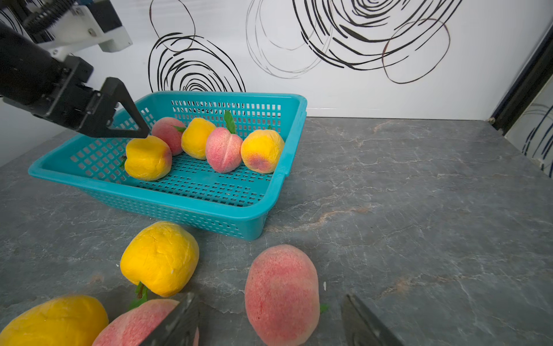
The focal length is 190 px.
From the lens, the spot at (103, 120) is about 21.5cm away.
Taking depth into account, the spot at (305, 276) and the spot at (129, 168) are 33.2cm apart.
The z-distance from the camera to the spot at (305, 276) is 17.4cm.
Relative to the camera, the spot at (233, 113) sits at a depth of 40.1cm.
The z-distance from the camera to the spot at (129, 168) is 33.5cm.
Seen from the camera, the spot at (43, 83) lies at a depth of 19.1cm.
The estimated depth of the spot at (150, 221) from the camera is 31.4cm.
